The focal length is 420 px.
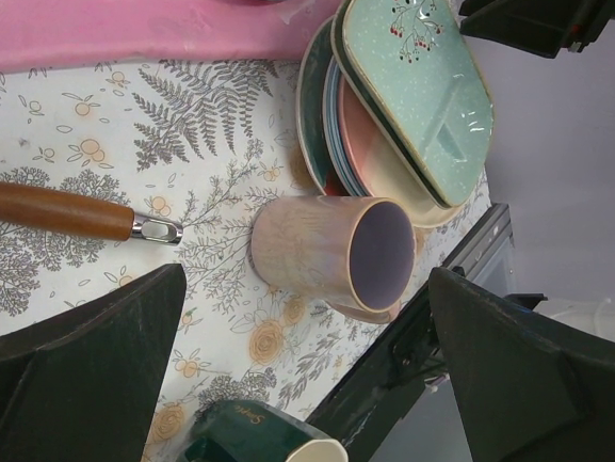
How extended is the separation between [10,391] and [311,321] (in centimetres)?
37.4

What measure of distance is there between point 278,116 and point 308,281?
0.512 feet

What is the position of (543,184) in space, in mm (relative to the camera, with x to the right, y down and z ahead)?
(392, -78, 687)

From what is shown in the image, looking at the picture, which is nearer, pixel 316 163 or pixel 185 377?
pixel 185 377

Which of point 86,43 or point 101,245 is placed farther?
point 101,245

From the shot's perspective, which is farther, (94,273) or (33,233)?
(94,273)

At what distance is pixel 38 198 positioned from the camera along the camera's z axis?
9.35 inches

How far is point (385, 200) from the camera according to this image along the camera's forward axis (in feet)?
1.01

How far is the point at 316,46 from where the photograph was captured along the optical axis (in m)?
0.37

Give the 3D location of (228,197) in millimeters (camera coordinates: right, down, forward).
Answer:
(-66, -28, 350)

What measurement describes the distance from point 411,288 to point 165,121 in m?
0.38

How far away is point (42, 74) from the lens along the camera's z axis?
251mm

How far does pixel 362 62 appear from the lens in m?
0.31

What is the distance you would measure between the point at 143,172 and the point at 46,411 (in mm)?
248

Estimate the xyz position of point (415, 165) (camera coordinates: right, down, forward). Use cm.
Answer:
(9.3, -5.6, 35.8)

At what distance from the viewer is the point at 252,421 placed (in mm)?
306

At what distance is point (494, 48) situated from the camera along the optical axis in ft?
2.06

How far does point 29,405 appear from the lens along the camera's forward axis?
0.07 meters

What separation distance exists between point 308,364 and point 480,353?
344mm

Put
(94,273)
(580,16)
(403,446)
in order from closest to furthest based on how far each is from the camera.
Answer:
(94,273) → (580,16) → (403,446)

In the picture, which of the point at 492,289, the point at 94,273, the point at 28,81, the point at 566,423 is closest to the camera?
the point at 566,423

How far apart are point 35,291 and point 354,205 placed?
0.21 meters

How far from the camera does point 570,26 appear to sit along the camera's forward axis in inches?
12.63
